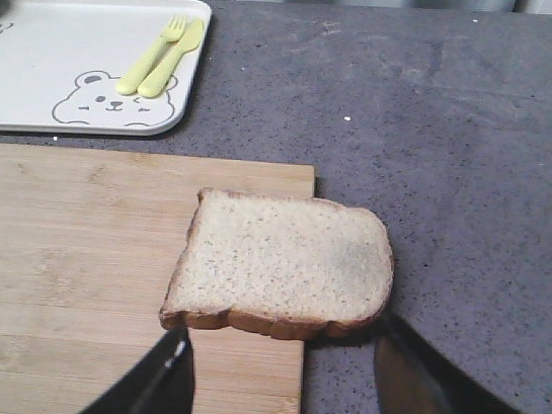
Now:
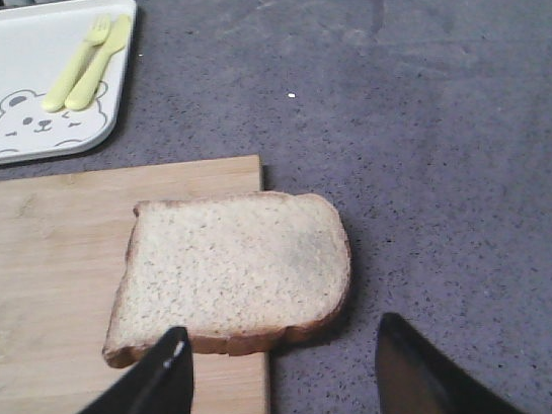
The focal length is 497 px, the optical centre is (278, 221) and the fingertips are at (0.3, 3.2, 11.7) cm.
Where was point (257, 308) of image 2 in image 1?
[304, 299]
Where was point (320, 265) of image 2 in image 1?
[365, 273]
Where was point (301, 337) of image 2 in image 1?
[339, 334]
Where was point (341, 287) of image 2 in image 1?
[382, 295]
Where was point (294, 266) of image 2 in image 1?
[340, 269]
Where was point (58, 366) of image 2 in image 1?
[114, 319]
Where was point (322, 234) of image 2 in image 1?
[369, 246]
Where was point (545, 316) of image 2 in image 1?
out of view
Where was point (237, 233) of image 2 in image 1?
[291, 231]
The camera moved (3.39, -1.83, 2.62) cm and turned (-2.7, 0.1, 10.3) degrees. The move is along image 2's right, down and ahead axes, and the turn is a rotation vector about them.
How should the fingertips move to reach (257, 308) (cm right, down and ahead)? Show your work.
Match in image 1: (304, 299)
Lens distortion: small
Corrected for the turn = (304, 299) rotated by (2.7, -0.1, -10.3) degrees = (314, 270)
Disparity in x = 314 - 257 = 57 px
Pixels from centre = 314 - 278 = 36 px
Depth = (focal length * move right - pixels from centre * move ahead) / disparity = (497 * 3.39 - 36 * 2.62) / 57 = (1684.83 - 94.32) / 57 = 1590.51 / 57 = 27.9 cm
Right of the camera = (x - centre x) * depth / focal length = (257 - 278) * 27.9 / 497 = -1.2 cm
Down from the camera = (y - centre y) * depth / focal length = (308 - 221) * 27.9 / 497 = 4.9 cm
From the fingertips = (right, down, depth) - fingertips = (-1.2, 4.9, 27.9) - (0.3, 3.2, 11.7) = (-1.5, 1.7, 16.2) cm
Between the fingers? no
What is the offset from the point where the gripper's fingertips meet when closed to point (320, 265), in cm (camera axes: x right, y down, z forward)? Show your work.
Match in image 1: (365, 273)
Lens distortion: small
Corrected for the turn = (365, 273) rotated by (2.7, -0.1, -10.3) degrees = (370, 233)
Disparity in x = 370 - 320 = 50 px
Pixels from centre = 370 - 278 = 92 px
Depth = (focal length * move right - pixels from centre * move ahead) / disparity = (497 * 3.39 - 92 * 2.62) / 50 = (1684.83 - 241.04) / 50 = 1443.79 / 50 = 28.9 cm
Right of the camera = (x - centre x) * depth / focal length = (320 - 278) * 28.9 / 497 = 2.4 cm
Down from the camera = (y - centre y) * depth / focal length = (265 - 221) * 28.9 / 497 = 2.6 cm
From the fingertips = (right, down, depth) - fingertips = (2.4, 2.6, 28.9) - (0.3, 3.2, 11.7) = (2.1, -0.6, 17.2) cm
Between the fingers? no
